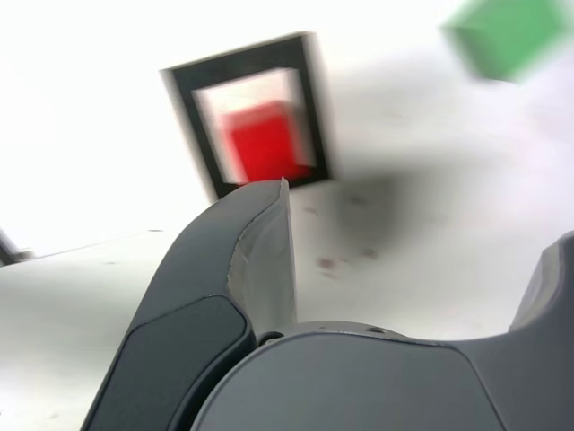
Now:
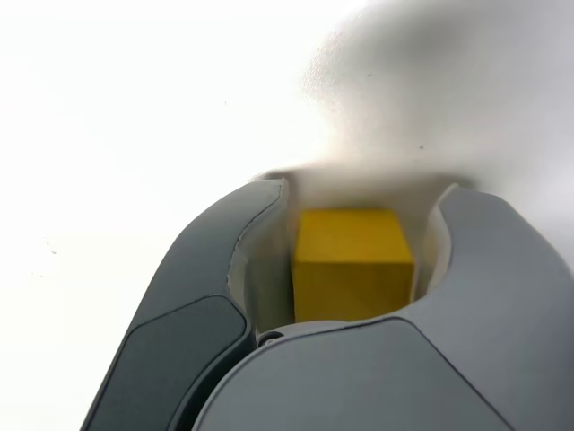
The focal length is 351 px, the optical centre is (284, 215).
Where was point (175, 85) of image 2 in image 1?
out of view
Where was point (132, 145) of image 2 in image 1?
out of view
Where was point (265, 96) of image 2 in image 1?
out of view
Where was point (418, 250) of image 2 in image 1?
out of view
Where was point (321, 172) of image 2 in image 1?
out of view
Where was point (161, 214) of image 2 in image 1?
out of view
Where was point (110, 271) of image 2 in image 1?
out of view
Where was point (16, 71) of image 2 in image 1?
out of view
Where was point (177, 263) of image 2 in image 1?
on the gripper
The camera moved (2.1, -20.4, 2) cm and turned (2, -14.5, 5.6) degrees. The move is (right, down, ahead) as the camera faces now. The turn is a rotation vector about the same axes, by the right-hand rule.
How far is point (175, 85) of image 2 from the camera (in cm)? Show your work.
In image 1: out of view, so can't triangulate
Depth ≈ 13.3 cm
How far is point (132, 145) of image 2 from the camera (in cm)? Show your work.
In image 1: out of view, so can't triangulate
Depth ≈ 14.6 cm
